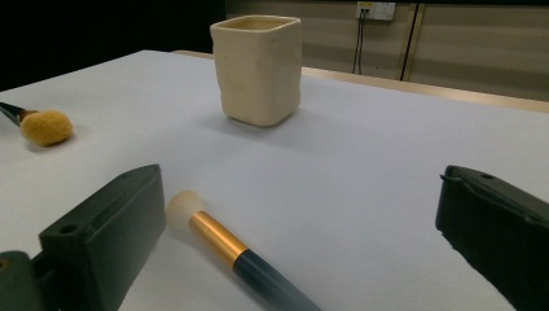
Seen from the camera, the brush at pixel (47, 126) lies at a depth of 30.7 cm.
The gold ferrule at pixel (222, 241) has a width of 1.4 cm.
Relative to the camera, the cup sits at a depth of 26.7 cm.
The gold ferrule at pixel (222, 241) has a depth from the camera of 17.7 cm.
